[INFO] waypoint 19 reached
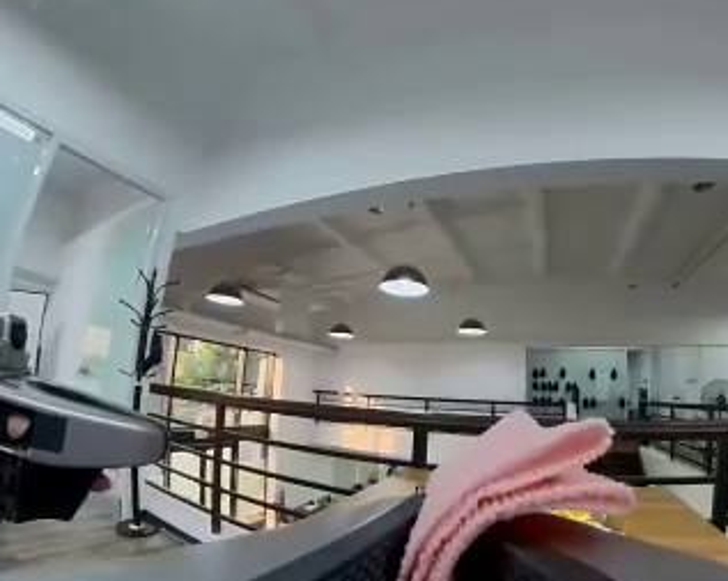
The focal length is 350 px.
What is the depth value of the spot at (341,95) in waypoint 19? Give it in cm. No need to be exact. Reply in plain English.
It's roughly 221 cm from the lens.
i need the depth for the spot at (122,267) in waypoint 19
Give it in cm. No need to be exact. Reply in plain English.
Close to 244 cm.
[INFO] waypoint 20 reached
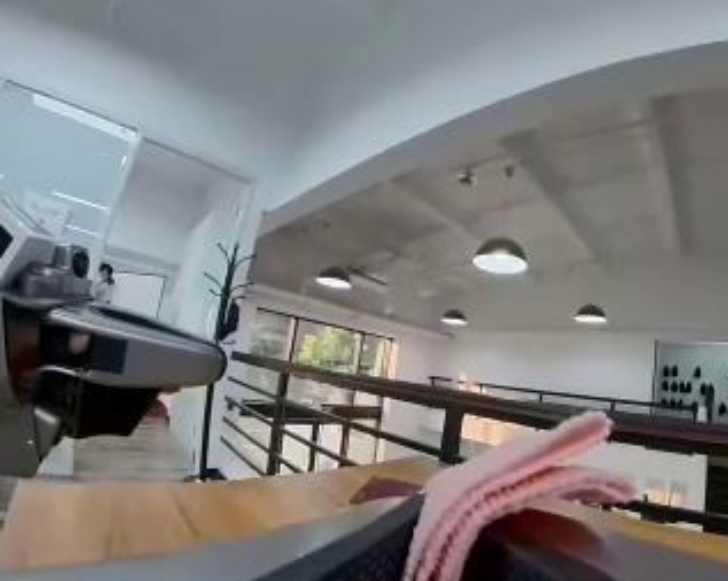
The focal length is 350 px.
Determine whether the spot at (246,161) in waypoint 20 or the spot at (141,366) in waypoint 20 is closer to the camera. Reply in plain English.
That would be the spot at (141,366) in waypoint 20.
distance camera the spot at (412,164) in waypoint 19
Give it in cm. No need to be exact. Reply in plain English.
171 cm, roughly.
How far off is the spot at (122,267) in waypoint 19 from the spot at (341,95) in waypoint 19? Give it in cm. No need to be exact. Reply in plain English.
It comes to 194 cm.
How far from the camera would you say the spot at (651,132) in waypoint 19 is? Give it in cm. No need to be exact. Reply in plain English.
Depth: 116 cm.
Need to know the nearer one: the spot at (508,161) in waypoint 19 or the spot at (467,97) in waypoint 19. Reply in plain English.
The spot at (508,161) in waypoint 19 sits closer.
